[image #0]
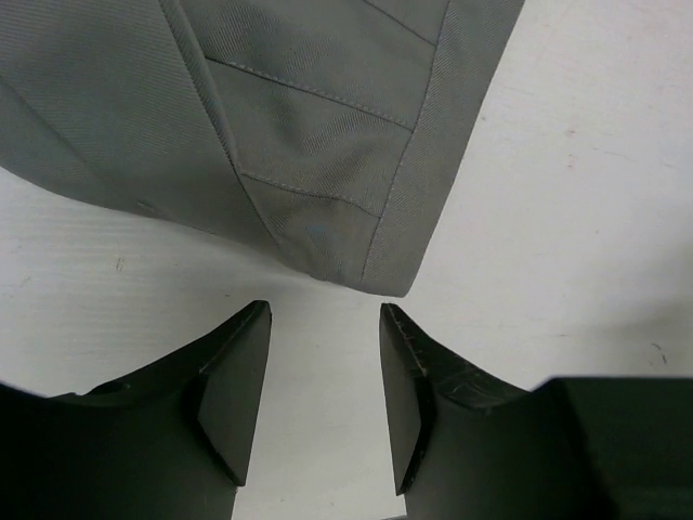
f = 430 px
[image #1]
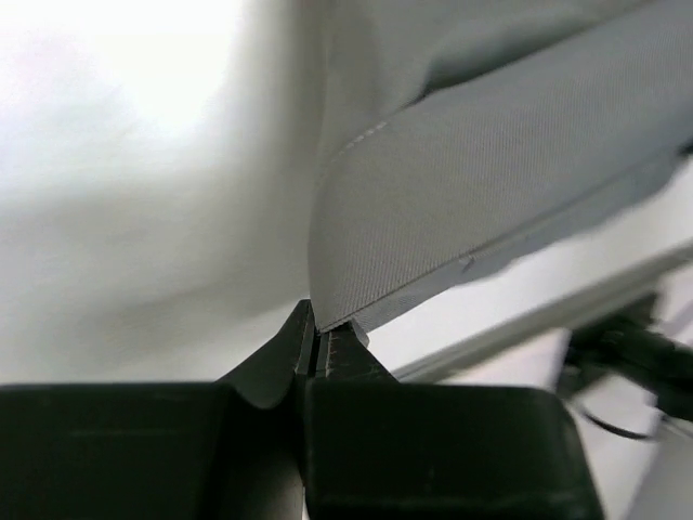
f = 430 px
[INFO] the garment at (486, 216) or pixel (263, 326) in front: The garment at (486, 216).
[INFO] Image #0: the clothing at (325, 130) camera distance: 18.9 cm.
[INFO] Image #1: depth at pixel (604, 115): 15.7 cm.
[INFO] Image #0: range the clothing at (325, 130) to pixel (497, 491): 16.7 cm.
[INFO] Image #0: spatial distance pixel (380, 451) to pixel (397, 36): 25.9 cm.
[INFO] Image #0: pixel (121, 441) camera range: 5.3 cm.
